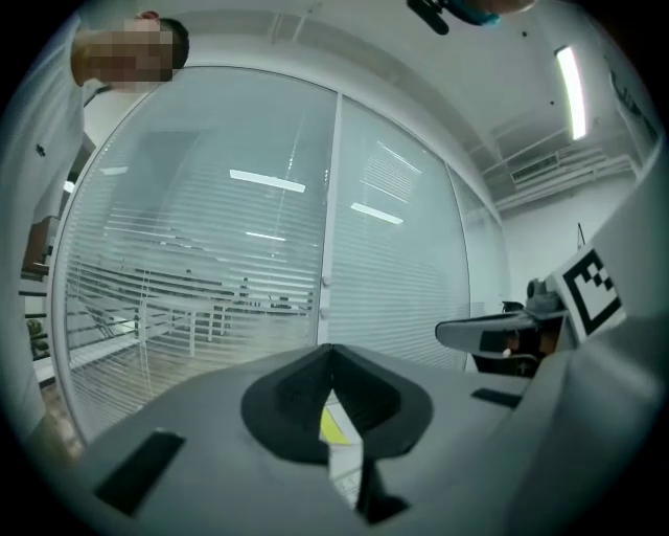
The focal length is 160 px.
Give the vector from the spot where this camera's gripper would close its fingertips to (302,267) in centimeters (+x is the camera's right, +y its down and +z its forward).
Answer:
(-9.5, -5.3, 31.1)

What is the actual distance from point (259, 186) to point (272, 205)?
0.227ft

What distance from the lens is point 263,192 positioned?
39.6 centimetres

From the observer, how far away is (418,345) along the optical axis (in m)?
0.574

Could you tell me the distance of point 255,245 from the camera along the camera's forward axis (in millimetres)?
375

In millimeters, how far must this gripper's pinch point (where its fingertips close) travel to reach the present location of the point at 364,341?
419

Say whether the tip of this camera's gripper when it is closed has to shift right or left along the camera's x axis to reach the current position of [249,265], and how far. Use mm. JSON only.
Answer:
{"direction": "left", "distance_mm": 221}

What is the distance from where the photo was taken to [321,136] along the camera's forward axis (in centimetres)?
49.6

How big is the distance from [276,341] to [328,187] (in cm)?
48.3

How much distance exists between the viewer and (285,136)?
43.8 centimetres

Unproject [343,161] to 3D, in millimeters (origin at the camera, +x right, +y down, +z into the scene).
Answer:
(32, -393, 522)

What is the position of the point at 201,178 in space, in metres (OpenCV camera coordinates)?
(-0.367, -0.244, 0.321)

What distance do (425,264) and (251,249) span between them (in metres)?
0.665

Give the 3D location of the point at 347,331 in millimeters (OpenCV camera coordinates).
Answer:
(38, 194, 457)

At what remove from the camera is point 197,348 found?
0.285 meters

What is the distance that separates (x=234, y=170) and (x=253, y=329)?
43.9cm

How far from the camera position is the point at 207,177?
0.329 m

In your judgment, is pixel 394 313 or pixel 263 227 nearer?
pixel 263 227

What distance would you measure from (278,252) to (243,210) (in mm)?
148

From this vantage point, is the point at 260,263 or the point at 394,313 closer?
the point at 260,263

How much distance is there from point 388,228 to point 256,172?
18.95 inches

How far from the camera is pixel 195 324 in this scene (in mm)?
293

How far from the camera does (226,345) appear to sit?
31.8 centimetres

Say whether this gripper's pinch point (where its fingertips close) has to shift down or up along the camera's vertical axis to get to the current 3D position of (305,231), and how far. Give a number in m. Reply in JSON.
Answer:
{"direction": "up", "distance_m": 0.154}
